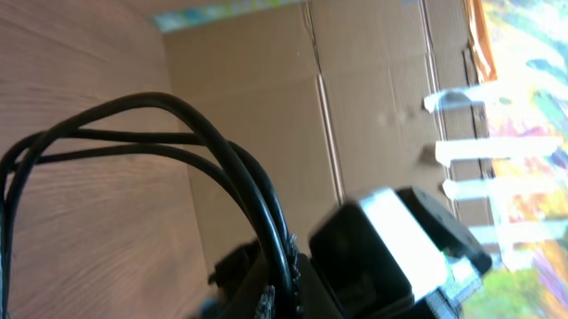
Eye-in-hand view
**Question:** Tell which is farther away: point column 154, row 197 or point column 308, row 65.
**Answer:** Point column 308, row 65.

**Question:** Please compare point column 392, row 66 and point column 105, row 290 and say which is nearer to the camera.
**Answer:** Point column 105, row 290.

**Question:** Not the pixel distance, the real one: how far is point column 351, row 109 from point column 308, row 65? No need to be exact.
**Answer:** About 17 centimeters.

